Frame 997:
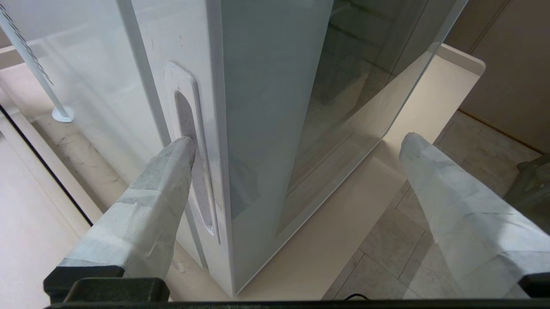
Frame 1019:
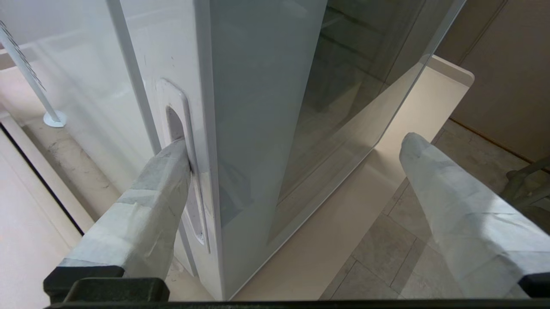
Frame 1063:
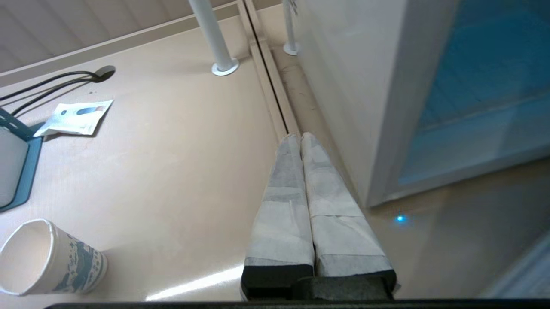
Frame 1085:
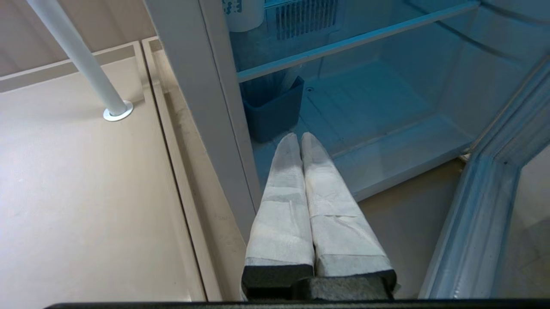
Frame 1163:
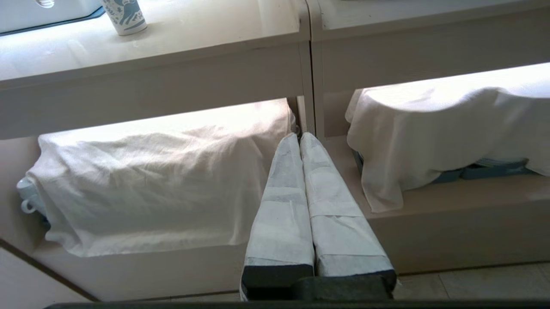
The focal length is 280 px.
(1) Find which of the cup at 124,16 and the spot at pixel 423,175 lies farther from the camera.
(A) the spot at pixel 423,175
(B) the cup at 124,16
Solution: (A)
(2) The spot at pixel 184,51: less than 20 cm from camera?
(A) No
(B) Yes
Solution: (A)
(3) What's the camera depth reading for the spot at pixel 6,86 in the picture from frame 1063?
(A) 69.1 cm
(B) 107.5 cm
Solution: (A)
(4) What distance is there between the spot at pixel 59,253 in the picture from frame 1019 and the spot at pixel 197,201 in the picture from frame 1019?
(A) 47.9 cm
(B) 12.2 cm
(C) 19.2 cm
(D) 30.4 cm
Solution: (D)
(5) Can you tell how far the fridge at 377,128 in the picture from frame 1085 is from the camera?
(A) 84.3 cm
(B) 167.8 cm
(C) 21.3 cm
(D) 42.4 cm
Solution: (D)
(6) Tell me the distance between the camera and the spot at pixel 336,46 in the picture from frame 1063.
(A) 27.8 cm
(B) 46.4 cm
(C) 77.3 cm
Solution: (A)
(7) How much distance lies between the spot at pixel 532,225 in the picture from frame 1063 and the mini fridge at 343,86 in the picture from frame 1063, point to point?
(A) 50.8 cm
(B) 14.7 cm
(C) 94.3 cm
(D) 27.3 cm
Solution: (D)
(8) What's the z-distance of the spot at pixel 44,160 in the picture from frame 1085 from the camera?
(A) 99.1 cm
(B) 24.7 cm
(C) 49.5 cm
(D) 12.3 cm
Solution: (C)
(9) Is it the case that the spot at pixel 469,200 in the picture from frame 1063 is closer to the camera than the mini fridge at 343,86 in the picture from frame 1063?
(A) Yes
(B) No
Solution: (B)
